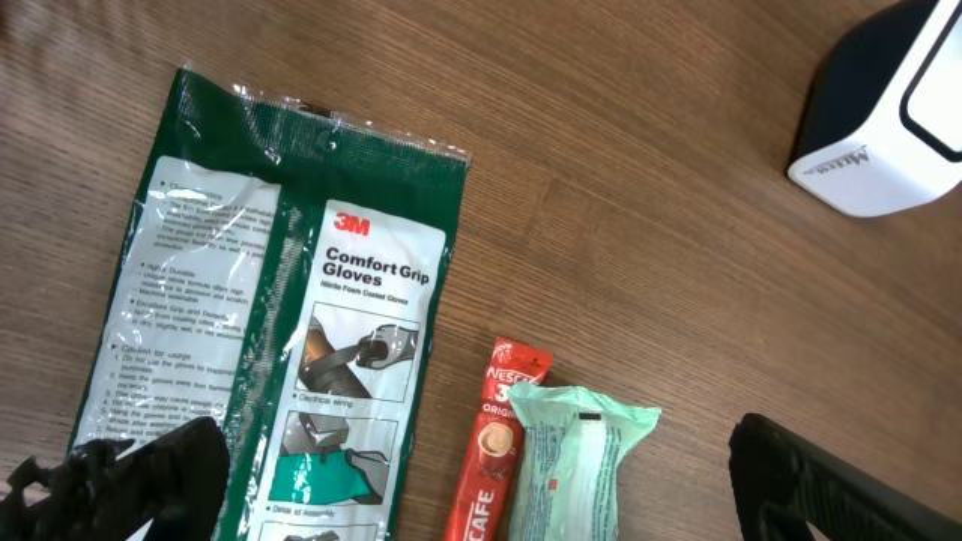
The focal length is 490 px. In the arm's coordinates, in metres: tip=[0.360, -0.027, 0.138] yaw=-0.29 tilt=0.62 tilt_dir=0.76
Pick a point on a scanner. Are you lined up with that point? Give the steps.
Scanner: at (887, 113)
Where the gripper would land if it went straight down: (380, 366)
Offset right in the image ≈ 0.281 m
Offset up in the image ≈ 0.140 m
Image right, in the arm's axes = (cos(yaw), sin(yaw)) = (cos(-0.29), sin(-0.29)) = (0.958, -0.286)
Image up, in the arm's axes = (-sin(yaw), cos(yaw)) = (0.286, 0.958)
Move = offset right × image right + offset up × image up = 0.281 × (0.958, -0.286) + 0.140 × (0.286, 0.958) = (0.309, 0.054) m
Target = tip + move = (0.360, -0.027) + (0.309, 0.054) = (0.669, 0.027) m
Distance to move = √(0.309² + 0.054²) = 0.314 m
Lined up (within 0.02 m)? 0.314 ≥ 0.02, so no
